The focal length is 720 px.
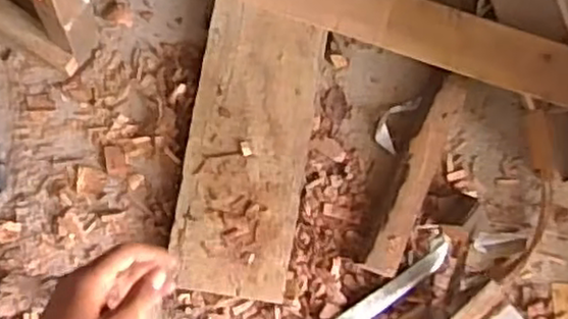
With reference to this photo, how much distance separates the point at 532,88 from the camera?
1.190 meters

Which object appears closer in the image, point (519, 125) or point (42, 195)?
point (42, 195)

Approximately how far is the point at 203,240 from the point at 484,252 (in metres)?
0.460

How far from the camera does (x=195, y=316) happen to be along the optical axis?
3.611 ft

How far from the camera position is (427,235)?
1176mm

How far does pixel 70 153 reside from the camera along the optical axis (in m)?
1.112

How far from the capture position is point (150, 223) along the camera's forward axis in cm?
111.2

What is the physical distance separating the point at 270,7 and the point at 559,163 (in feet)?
1.777

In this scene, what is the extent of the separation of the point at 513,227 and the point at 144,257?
0.825 m

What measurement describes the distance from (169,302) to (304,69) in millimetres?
417

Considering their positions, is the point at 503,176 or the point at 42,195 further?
the point at 503,176

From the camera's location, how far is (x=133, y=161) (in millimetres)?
1125

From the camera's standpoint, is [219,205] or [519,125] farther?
[519,125]

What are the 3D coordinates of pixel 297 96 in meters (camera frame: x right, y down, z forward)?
(0.020, -0.096, 1.126)

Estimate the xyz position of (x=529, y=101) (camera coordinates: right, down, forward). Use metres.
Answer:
(0.403, -0.094, 1.200)

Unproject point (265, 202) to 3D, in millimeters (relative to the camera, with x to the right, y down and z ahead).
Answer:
(-28, 67, 1106)

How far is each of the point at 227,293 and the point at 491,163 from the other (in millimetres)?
496

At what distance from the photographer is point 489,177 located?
48.02 inches

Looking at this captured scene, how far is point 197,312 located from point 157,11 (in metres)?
0.481

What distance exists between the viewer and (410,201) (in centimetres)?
115.9

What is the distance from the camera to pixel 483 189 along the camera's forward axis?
121.0 centimetres
